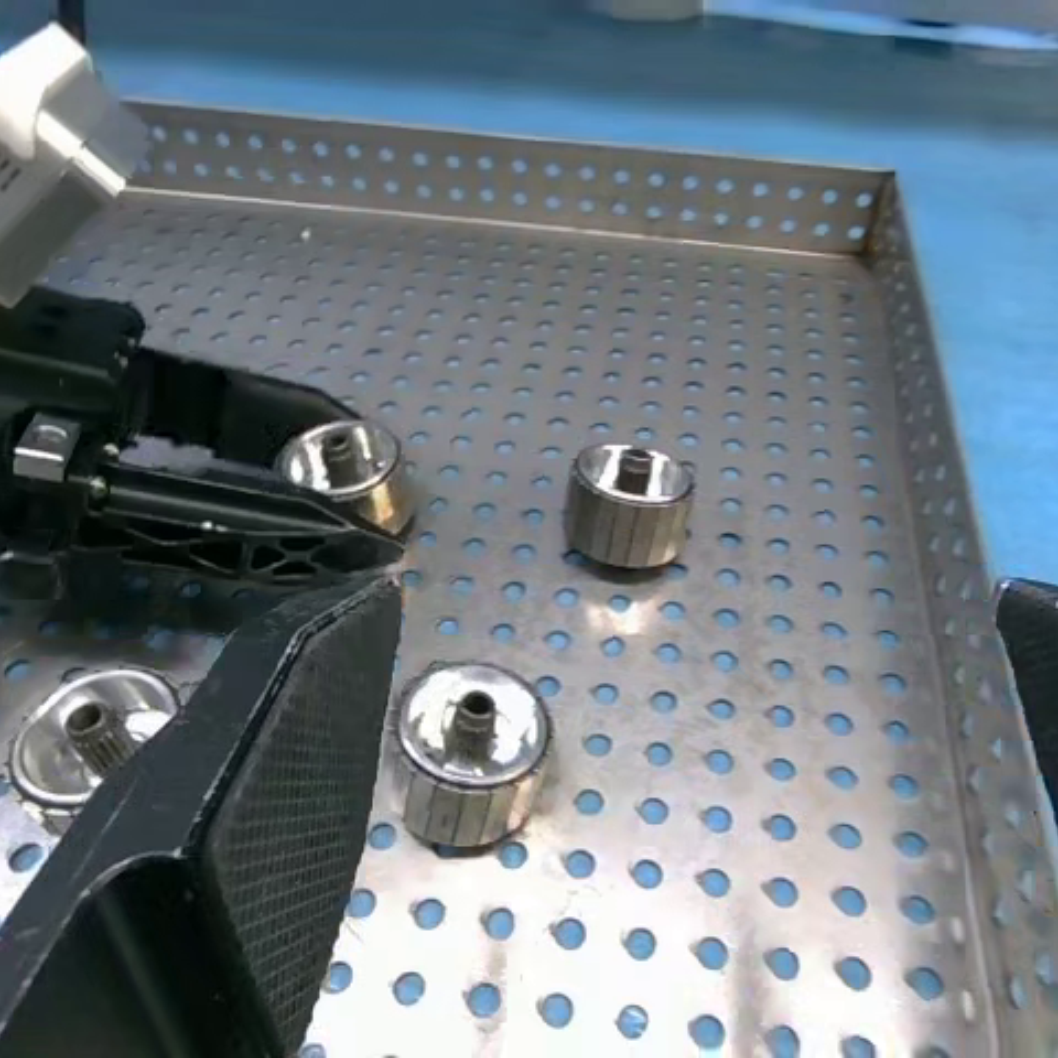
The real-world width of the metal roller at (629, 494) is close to 3.4 cm.
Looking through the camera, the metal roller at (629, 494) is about 22.8 cm away.
